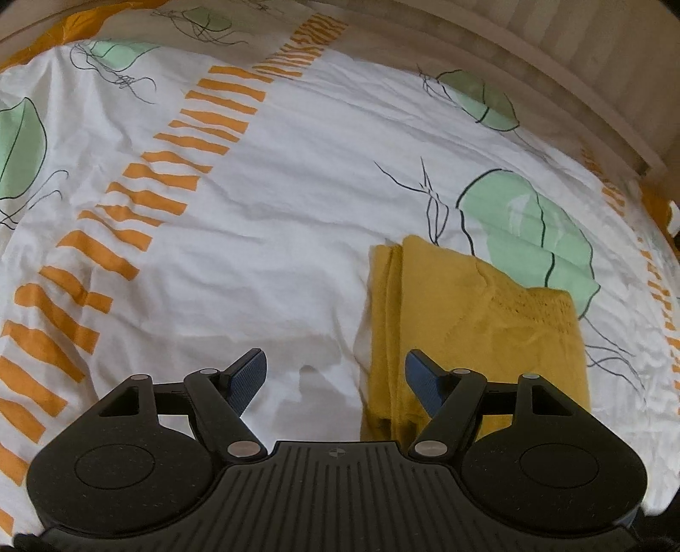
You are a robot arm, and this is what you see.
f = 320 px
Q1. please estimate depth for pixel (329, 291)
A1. Approximately 23.7 centimeters.

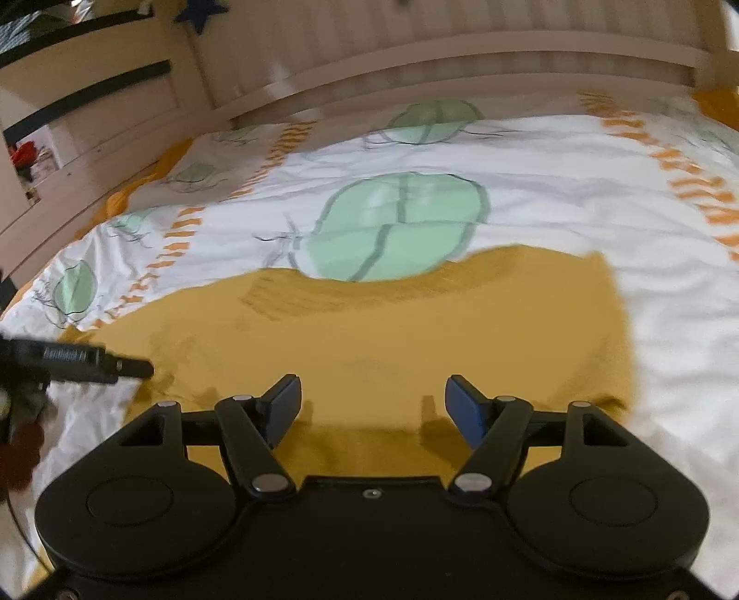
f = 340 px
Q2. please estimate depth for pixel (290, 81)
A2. Approximately 102.0 centimeters.

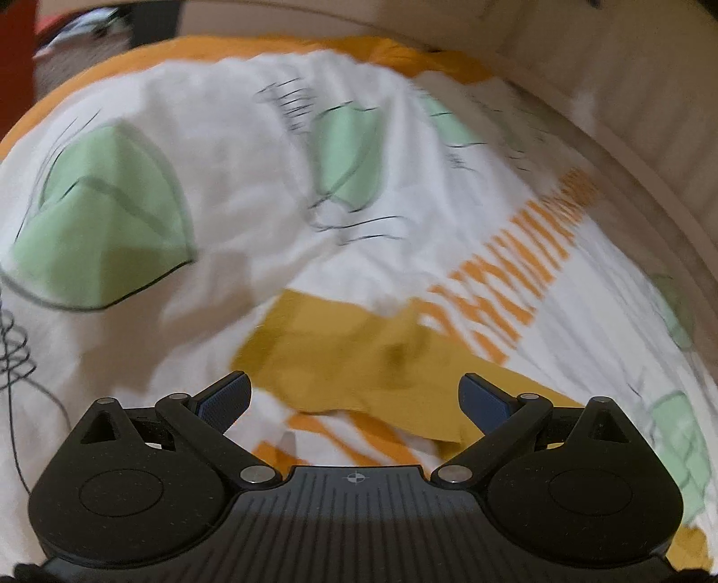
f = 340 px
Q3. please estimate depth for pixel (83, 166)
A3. Approximately 12.6 centimeters.

